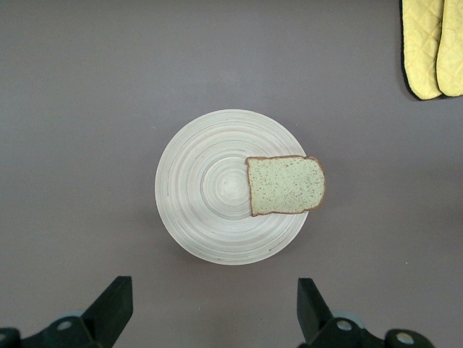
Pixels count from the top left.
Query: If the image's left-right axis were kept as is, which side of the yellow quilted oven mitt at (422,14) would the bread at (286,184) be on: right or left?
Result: Left.
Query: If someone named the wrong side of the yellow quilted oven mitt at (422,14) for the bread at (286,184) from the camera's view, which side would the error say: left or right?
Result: Right.
